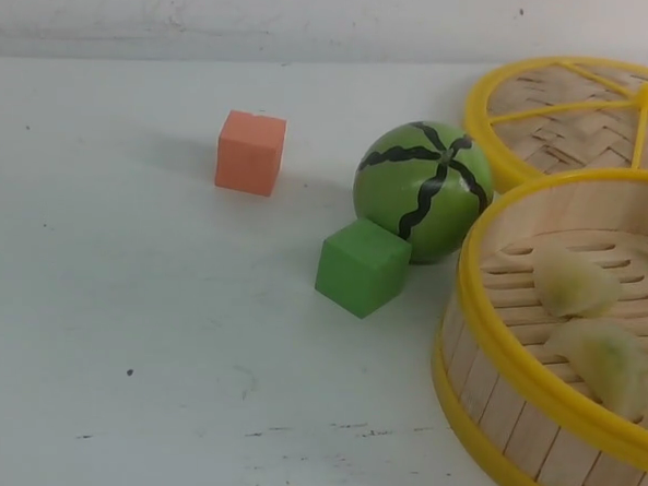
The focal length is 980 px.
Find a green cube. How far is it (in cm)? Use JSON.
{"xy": [364, 262], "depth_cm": 50.9}
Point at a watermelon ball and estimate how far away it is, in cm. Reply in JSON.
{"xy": [422, 186], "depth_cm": 52.0}
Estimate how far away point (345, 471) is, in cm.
44.5
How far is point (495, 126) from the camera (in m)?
0.65
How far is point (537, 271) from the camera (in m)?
0.50
